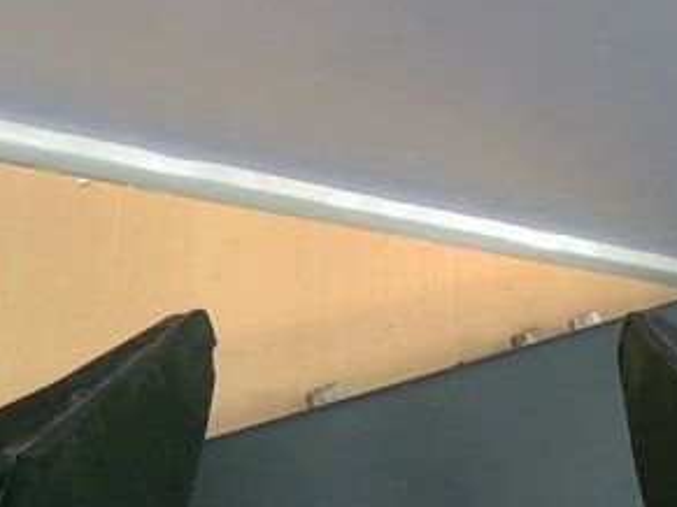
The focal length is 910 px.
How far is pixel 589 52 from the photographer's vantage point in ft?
0.746

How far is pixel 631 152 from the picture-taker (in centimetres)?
27.2

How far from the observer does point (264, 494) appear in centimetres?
19.7

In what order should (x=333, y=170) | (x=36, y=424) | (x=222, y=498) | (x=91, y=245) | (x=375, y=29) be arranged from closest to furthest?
(x=36, y=424) < (x=222, y=498) < (x=375, y=29) < (x=91, y=245) < (x=333, y=170)

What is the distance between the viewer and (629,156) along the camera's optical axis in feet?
0.900

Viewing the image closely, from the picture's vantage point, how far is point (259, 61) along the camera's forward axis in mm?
234

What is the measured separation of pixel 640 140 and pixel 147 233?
5.75 inches

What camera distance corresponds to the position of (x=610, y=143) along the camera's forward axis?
0.268 m

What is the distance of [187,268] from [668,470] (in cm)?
16.7

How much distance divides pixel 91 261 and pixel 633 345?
157 millimetres

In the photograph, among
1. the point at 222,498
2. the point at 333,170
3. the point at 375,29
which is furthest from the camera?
the point at 333,170

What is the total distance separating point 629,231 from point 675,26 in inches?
4.45

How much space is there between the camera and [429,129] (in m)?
0.263

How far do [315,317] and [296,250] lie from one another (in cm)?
2.1

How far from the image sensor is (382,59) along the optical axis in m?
0.233

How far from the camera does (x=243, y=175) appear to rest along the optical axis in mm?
278

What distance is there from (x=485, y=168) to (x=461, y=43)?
0.063 m

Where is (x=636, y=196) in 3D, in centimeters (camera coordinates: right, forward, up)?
(10.0, 29.5, 1.9)

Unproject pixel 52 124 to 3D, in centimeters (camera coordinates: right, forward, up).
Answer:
(-7.7, 25.9, 3.5)

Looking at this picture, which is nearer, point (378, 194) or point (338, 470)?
point (338, 470)

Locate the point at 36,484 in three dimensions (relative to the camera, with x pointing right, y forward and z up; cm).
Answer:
(-2.9, 9.3, -2.2)

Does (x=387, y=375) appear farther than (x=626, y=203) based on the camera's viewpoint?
No

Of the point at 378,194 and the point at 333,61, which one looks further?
the point at 378,194
